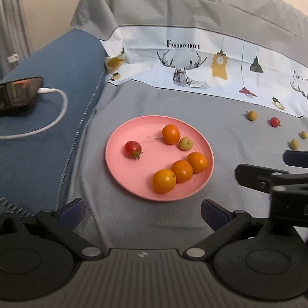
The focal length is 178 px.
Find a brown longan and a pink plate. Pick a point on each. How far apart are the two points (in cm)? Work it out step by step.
Brown longan: pixel (252, 115), depth ≈ 43.1 cm
Pink plate: pixel (125, 179), depth ≈ 29.6 cm
Gap in the image plane ≈ 37.2 cm
Depth gap = 43.1 - 29.6 = 13.5 cm
Straight-line distance = √(gap in the image plane² + depth gap²) = √(37.2² + 13.5²) = 39.6 cm
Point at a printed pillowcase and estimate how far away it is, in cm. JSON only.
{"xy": [221, 66], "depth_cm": 57.0}
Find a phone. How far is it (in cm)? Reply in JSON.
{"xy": [1, 95], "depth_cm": 18.1}
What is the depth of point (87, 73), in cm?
36.4
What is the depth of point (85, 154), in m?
0.304
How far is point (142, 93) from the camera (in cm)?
47.2
